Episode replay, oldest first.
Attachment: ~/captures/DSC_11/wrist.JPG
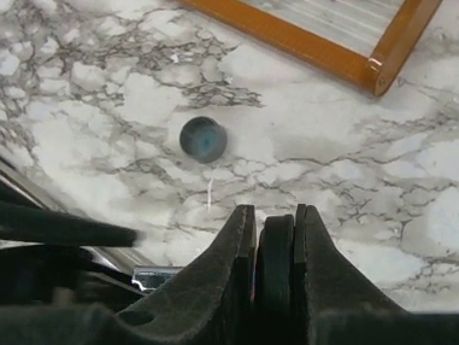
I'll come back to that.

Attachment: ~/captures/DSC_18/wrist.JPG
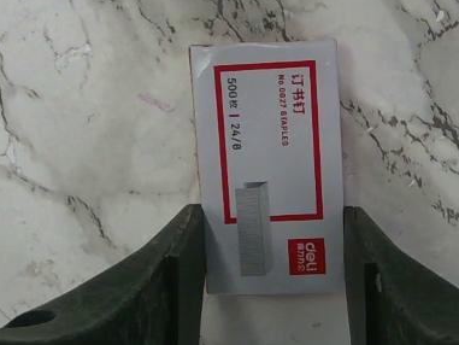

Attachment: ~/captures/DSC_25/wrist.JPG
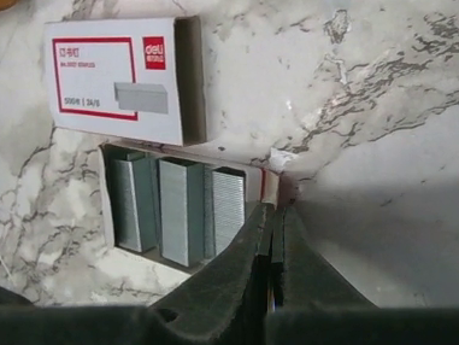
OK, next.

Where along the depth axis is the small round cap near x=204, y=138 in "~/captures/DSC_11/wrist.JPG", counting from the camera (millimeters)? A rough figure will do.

about 389 mm

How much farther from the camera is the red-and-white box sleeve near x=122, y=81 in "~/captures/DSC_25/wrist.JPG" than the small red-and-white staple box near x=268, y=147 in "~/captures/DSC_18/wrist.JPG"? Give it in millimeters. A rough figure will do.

26 mm

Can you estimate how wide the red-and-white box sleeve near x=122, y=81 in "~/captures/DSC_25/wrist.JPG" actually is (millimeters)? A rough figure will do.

about 39 mm

